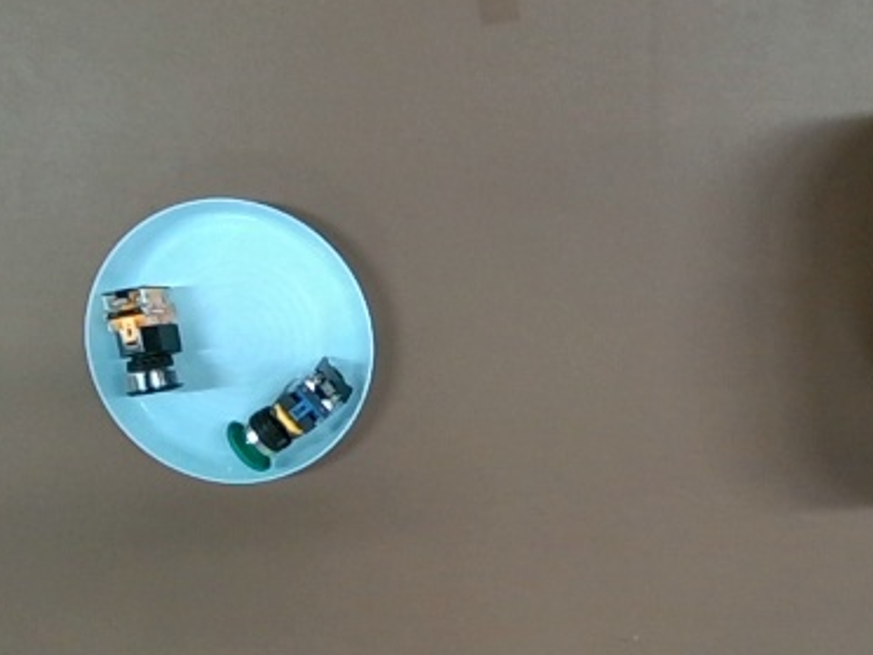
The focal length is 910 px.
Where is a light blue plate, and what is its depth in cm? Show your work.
Location: (266, 296)
Edge pixels: (85, 341), (371, 341)
Span in pixels = 371 - 85 = 286 px
True span: about 18.7 cm
Distance from the camera = focal length * true span / span in pixels = 910 * 18.7 / 286 = 59.5 cm
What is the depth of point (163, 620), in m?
0.64
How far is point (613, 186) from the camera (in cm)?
57.3
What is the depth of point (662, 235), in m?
0.58
